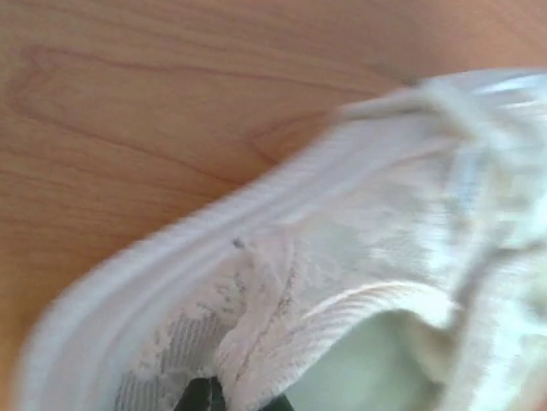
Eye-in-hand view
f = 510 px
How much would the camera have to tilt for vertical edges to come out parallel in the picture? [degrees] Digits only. 50
